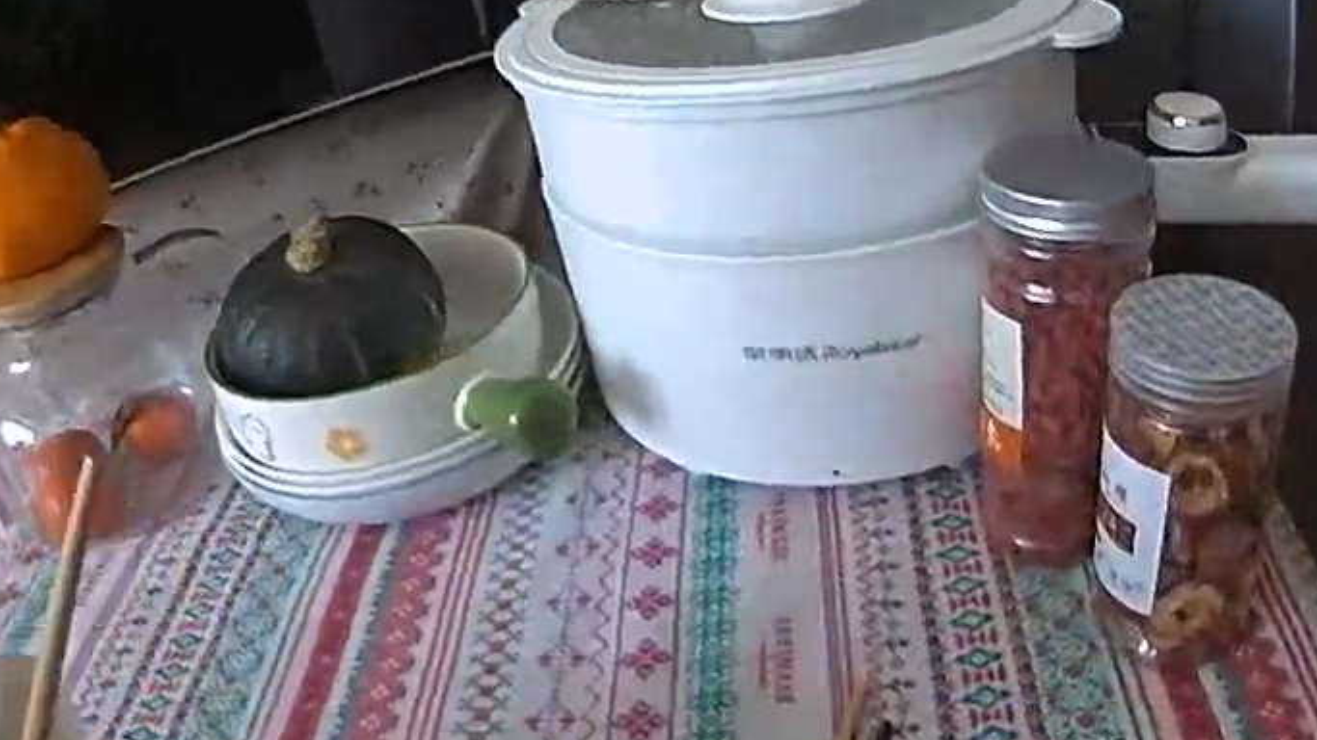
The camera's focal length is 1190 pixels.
open gripper how much for the dark squash?

approximately 98 millimetres

How far away does the dark squash sit from the point where this was shot?

approximately 472 millimetres

